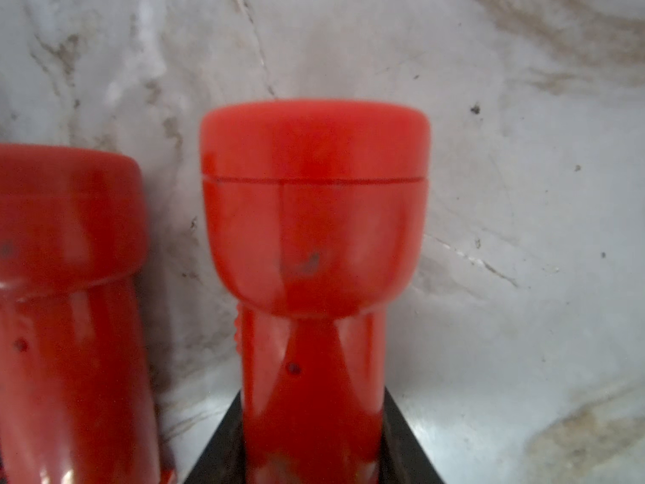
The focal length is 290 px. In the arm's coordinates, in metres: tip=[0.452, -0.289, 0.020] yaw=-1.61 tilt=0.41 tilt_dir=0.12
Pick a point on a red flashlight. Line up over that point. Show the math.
Red flashlight: pixel (36, 214)
Spot straight below the gripper: (310, 389)
Offset right in the image: about -0.059 m
Offset up in the image: about 0.058 m
Image right, in the arm's axes = (cos(yaw), sin(yaw)) = (cos(-1.61), sin(-1.61)) = (-0.039, -0.999)
Image up, in the arm's axes = (-sin(yaw), cos(yaw)) = (0.999, -0.039)
Move = offset right * image right + offset up * image up = -0.059 * (-0.039, -0.999) + 0.058 * (0.999, -0.039) = (0.060, 0.057) m
Target = tip + move = (0.452, -0.289) + (0.060, 0.057) = (0.512, -0.232) m
Distance to move = sqrt(0.060^2 + 0.057^2) = 0.083 m
Lined up before the move (within 0.02 m)? 0.083 >= 0.02, so no
